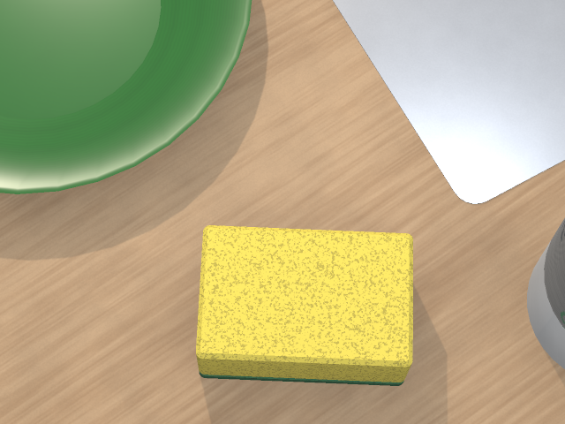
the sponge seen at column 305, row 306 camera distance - 59 centimetres
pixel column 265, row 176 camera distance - 65 centimetres
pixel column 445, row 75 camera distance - 67 centimetres
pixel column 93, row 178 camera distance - 62 centimetres
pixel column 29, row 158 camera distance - 63 centimetres
